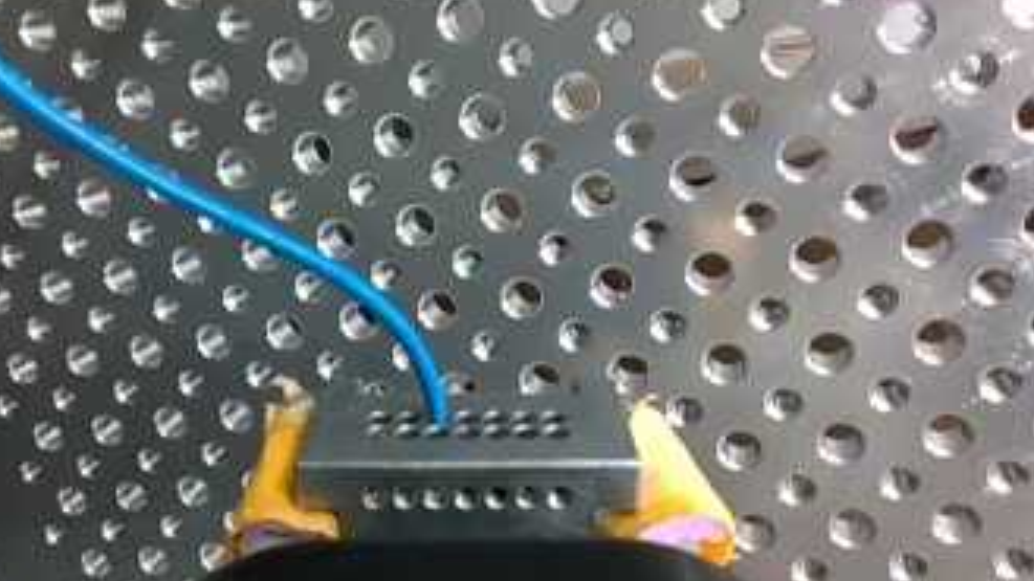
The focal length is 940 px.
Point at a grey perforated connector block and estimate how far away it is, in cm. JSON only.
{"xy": [517, 472], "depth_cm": 11.1}
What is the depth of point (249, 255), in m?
0.224
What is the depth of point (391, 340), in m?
0.220
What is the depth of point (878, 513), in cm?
20.0
